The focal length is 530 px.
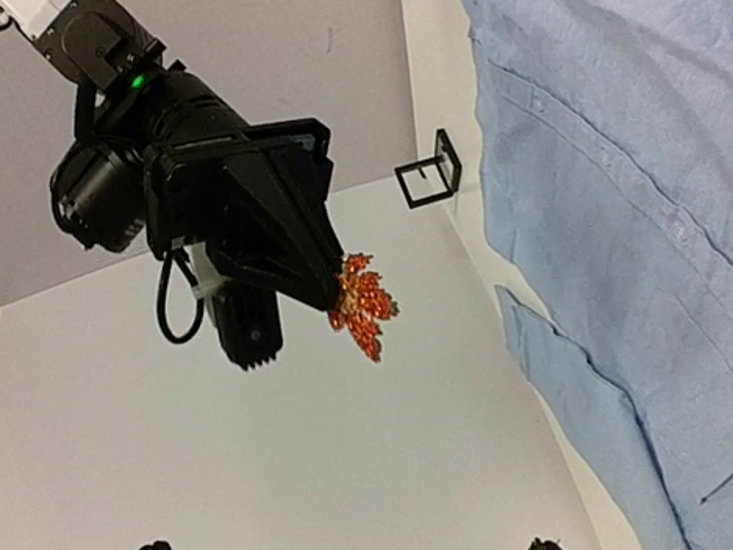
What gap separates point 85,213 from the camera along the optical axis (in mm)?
296

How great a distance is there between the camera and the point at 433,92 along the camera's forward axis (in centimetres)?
72.6

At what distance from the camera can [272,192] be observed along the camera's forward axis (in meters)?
0.23

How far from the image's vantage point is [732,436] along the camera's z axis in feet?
0.84

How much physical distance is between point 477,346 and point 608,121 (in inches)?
18.63

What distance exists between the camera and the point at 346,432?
0.69m

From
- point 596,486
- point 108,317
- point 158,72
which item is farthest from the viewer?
point 108,317

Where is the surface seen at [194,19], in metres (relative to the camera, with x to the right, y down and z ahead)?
(-0.242, -0.368, 0.676)

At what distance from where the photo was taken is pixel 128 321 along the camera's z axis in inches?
34.16

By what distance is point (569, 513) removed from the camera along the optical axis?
0.58 metres

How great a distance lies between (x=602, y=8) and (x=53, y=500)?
0.89 m

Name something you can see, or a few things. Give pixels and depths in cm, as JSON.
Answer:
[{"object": "green indicator light", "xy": [141, 82], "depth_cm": 28.8}]

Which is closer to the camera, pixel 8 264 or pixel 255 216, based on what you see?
pixel 255 216

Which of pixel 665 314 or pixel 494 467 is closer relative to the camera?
pixel 665 314

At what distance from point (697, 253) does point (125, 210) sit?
1.112 feet

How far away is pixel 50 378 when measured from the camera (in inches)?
32.03

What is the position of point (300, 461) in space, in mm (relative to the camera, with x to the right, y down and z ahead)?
(-87, 248, 674)

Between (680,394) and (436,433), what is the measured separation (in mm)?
403
